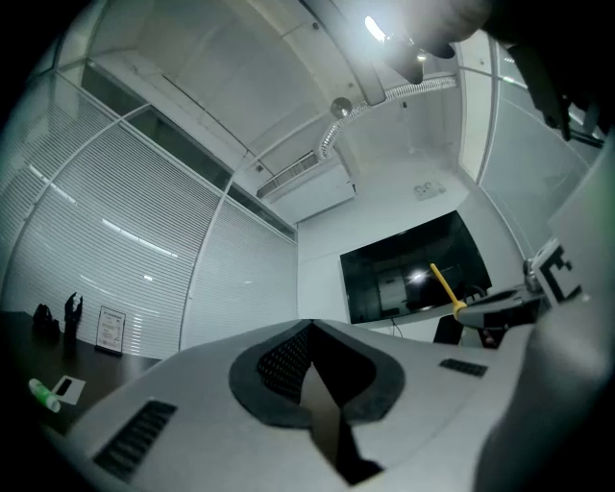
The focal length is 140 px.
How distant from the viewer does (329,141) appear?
121.0 centimetres

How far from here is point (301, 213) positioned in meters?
2.150

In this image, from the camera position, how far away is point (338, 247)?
6.109 feet

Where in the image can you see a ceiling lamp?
[376,28]

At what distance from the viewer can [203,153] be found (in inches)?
46.99

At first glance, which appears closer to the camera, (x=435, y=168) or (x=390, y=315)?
(x=390, y=315)

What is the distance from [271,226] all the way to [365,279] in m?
1.291

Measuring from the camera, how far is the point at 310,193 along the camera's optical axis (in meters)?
1.825

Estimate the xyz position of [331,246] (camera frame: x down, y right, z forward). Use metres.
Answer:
(-0.016, 0.271, 1.934)

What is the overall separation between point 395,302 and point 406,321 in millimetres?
252

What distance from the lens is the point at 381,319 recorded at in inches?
43.00

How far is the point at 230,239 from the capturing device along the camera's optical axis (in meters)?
1.279

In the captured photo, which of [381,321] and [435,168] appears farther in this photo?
[435,168]

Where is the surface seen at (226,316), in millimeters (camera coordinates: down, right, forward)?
(565, -691, 1022)

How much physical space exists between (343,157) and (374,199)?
30.44 inches

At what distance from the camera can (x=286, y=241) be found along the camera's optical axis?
2062 millimetres

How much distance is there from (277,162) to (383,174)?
1663mm

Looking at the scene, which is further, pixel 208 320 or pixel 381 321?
pixel 381 321
